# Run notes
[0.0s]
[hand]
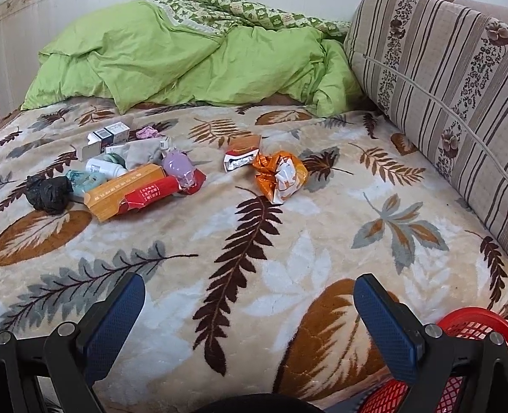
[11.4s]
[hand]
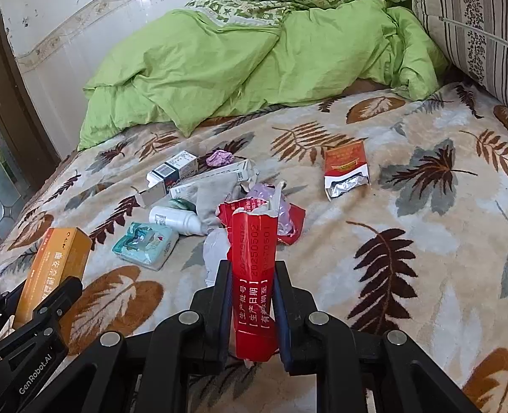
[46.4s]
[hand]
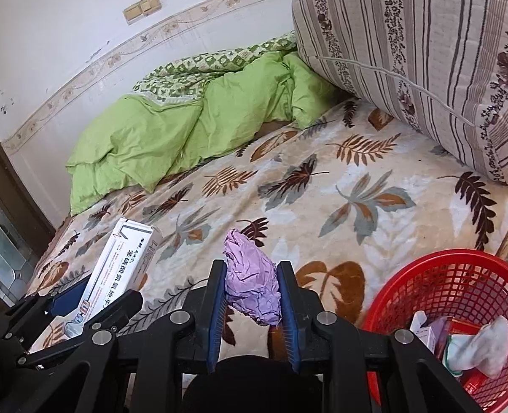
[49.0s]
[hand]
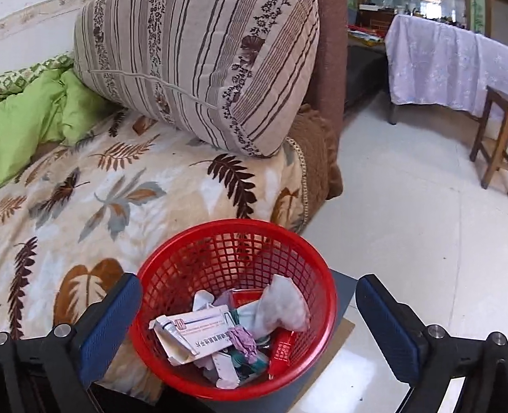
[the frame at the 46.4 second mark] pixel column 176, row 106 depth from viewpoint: 32.2 inches
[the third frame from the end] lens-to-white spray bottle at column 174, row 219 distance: 11.6 inches
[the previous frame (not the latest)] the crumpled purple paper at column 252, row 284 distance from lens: 4.1 inches
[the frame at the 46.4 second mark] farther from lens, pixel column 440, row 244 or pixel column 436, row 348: pixel column 440, row 244
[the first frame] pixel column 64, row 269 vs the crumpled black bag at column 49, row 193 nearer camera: pixel column 64, row 269
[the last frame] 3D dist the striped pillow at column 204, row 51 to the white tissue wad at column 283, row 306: 14.4 inches
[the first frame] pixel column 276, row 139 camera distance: 17.9 inches
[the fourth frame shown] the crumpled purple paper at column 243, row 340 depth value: 10.3 inches
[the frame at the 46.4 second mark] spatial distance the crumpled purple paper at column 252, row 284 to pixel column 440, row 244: 11.6 inches
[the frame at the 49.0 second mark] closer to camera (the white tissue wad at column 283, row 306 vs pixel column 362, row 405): the white tissue wad at column 283, row 306
